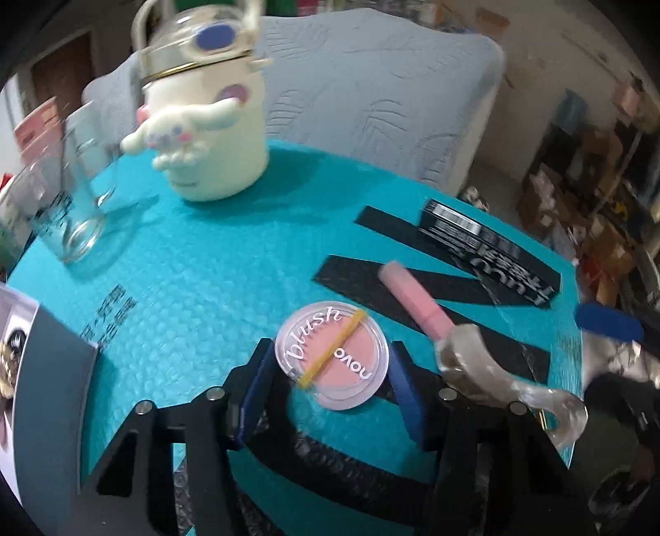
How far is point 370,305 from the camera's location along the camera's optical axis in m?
0.14

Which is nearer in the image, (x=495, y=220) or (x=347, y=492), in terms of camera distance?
(x=347, y=492)

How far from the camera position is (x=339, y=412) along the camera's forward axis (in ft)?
0.36

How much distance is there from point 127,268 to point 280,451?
16.8 centimetres

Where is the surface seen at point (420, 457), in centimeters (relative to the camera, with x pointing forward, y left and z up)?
(9.6, -4.5, -8.8)

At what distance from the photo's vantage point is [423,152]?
0.27 meters

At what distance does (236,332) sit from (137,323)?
0.235 ft

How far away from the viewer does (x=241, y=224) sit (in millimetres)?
178

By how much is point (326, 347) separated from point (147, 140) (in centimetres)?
17.1

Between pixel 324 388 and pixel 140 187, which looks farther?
pixel 140 187

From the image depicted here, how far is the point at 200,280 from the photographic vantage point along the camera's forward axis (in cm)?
14.8

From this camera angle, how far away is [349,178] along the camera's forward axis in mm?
218

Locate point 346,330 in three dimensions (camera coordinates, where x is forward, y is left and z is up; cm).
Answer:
(12.1, -0.9, -2.5)

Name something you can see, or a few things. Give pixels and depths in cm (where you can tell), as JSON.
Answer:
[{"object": "glass", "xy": [74, 206]}, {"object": "cream bottle", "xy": [206, 123], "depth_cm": 11.5}]

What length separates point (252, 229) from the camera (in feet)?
0.58

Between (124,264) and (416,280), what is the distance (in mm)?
217

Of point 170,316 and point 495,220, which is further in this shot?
point 495,220

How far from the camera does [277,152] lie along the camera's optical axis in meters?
0.24
